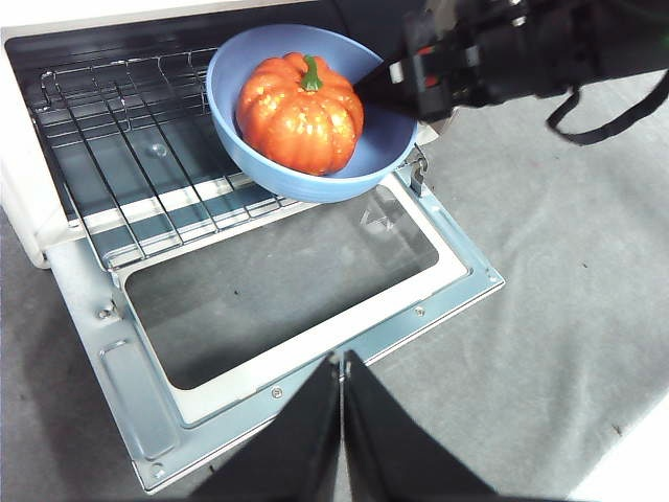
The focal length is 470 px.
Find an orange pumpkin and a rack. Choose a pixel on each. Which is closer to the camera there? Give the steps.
Orange pumpkin: pixel (300, 114), depth ≈ 29.9 cm
Rack: pixel (119, 167), depth ≈ 36.0 cm
Compare the depths: 29.9 < 36.0
Closer to the camera: orange pumpkin
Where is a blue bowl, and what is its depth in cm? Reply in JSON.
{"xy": [389, 135], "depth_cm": 34.4}
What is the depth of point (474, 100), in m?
0.302
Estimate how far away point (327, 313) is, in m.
0.378
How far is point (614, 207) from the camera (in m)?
0.546
